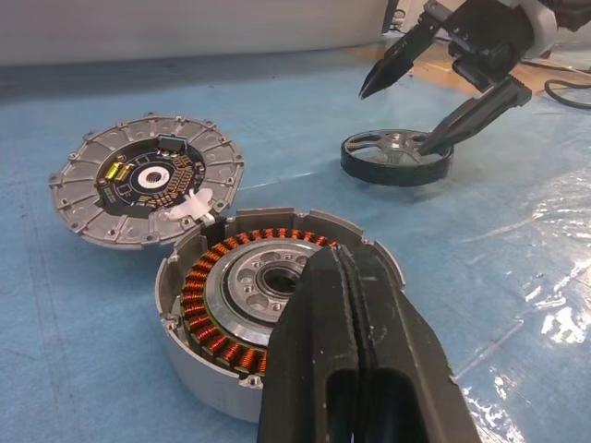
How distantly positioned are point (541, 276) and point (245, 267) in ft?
0.55

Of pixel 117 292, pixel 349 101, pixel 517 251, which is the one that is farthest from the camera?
pixel 349 101

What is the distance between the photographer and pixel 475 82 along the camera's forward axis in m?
0.26

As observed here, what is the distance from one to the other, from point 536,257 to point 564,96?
0.49m

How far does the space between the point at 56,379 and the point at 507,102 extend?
0.29m

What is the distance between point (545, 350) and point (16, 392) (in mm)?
217

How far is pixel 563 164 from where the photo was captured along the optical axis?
0.34m

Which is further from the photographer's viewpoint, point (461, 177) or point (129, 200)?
point (461, 177)

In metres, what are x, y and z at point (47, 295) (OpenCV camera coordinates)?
(-0.119, 0.035, 0.170)

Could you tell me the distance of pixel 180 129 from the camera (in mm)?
210

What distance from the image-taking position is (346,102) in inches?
18.31

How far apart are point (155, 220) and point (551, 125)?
1.569 feet

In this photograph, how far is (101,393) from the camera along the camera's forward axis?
0.13 m

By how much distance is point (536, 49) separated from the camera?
0.762ft

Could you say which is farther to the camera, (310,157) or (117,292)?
(310,157)

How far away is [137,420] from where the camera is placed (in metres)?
0.12

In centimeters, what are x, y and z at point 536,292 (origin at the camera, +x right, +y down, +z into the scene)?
(12.9, 3.7, 19.2)

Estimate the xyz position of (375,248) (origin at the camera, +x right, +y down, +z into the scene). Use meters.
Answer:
(0.036, 0.012, 0.164)

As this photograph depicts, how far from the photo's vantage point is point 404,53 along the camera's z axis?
29.1 centimetres

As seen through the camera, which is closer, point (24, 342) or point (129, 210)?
point (24, 342)

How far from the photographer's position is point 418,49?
28.9 centimetres

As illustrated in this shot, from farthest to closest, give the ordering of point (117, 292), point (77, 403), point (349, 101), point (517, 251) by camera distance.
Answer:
point (349, 101)
point (517, 251)
point (117, 292)
point (77, 403)

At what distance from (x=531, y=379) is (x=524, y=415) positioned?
0.061ft
